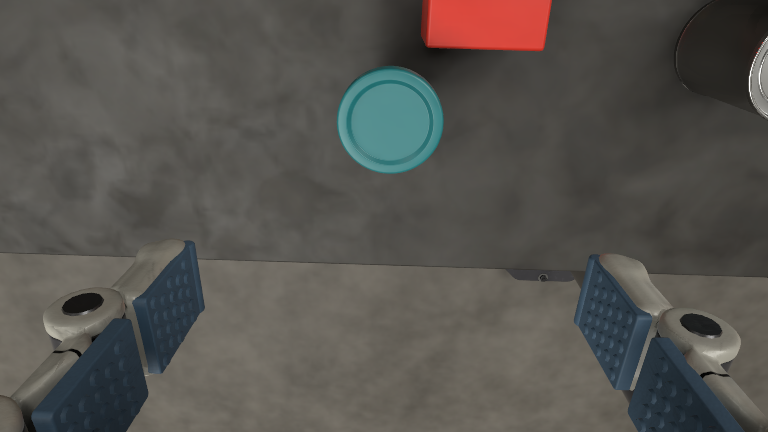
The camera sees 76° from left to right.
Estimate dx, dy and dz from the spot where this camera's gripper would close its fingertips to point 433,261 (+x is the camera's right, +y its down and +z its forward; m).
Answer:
(0.034, 0.015, 0.222)

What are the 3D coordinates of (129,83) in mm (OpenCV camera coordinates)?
(-159, -83, 308)

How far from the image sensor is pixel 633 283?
119 mm

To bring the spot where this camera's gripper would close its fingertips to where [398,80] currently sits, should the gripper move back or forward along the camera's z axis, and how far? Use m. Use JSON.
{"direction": "forward", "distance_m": 0.092}

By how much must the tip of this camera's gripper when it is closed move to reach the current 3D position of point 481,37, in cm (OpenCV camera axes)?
(4.7, -10.7, 10.7)

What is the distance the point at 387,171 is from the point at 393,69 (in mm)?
50

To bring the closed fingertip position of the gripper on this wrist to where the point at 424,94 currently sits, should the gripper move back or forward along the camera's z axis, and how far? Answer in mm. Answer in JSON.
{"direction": "forward", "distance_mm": 95}

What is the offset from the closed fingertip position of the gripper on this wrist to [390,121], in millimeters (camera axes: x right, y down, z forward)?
(1, -64, 103)

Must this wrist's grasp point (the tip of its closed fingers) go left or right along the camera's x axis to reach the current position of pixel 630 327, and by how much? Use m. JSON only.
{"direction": "right", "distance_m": 0.054}

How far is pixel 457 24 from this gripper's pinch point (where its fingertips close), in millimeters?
157

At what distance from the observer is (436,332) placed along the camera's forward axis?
1.454 m

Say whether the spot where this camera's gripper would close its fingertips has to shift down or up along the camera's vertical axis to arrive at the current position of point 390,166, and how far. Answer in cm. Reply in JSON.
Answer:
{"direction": "up", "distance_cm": 4.3}

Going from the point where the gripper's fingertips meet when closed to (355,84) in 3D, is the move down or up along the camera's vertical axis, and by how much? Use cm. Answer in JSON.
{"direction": "up", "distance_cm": 8.0}

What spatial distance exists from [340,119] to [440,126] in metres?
0.049

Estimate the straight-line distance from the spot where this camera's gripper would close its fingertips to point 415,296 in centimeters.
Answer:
128.1

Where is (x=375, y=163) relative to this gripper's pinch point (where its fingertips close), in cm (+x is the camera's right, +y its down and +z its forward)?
(-0.6, -4.4, 11.0)

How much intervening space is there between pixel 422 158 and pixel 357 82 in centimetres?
4.9

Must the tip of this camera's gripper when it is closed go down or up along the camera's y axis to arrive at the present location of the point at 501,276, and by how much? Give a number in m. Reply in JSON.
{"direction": "down", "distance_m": 0.149}

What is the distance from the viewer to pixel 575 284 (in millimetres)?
1373

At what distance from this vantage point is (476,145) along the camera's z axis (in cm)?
32.2
